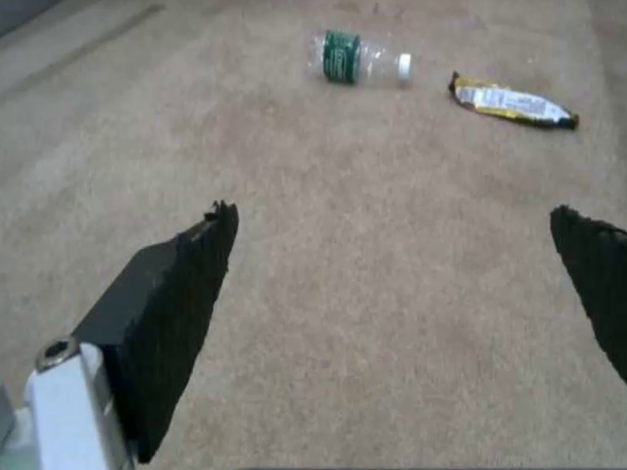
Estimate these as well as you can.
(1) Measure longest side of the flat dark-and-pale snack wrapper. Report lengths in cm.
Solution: 19.9
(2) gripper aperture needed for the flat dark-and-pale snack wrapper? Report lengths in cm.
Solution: 4.9
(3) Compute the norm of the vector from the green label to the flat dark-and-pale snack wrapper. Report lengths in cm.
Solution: 28.2
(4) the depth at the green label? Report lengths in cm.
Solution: 64.3
